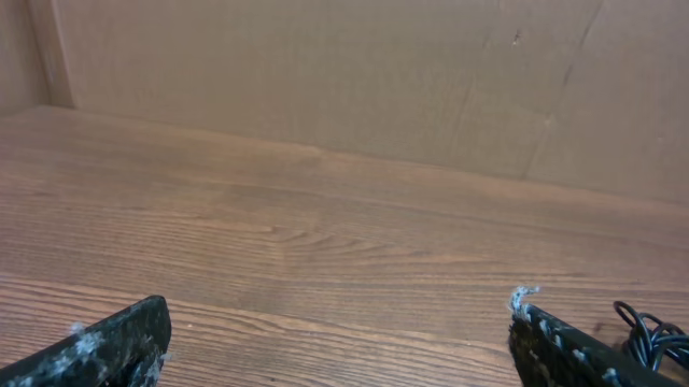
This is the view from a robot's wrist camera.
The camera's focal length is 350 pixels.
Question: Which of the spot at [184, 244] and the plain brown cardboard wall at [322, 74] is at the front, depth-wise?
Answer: the spot at [184, 244]

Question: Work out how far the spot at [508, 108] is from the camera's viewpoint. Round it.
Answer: 58 cm

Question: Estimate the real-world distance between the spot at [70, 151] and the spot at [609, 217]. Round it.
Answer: 81 cm

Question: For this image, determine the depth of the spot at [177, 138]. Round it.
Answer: 58 cm

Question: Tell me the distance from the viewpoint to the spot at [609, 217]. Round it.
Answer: 54 cm

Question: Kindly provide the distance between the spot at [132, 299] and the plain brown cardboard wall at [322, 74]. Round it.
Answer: 42 cm

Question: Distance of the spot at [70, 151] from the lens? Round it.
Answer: 49 cm

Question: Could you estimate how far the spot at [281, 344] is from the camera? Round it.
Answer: 28 cm

